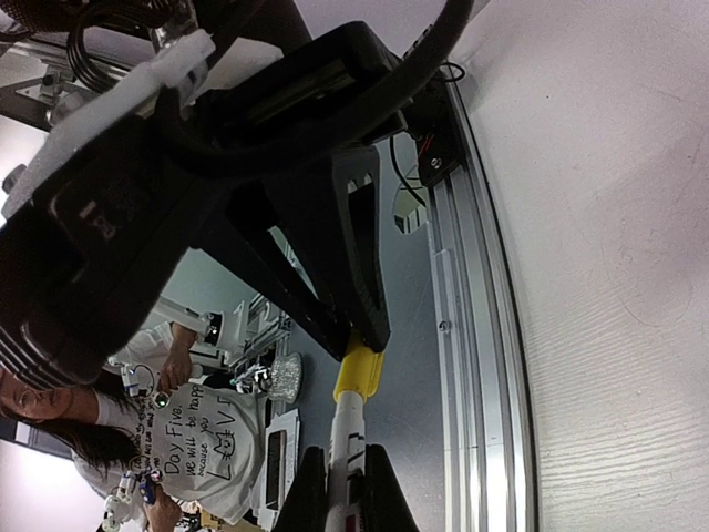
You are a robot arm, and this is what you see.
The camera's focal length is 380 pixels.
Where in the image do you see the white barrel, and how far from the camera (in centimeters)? (353, 443), 10.0 centimeters
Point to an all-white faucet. There isn't an all-white faucet in this view.
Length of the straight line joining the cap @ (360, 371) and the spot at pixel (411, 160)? 43.0 centimeters
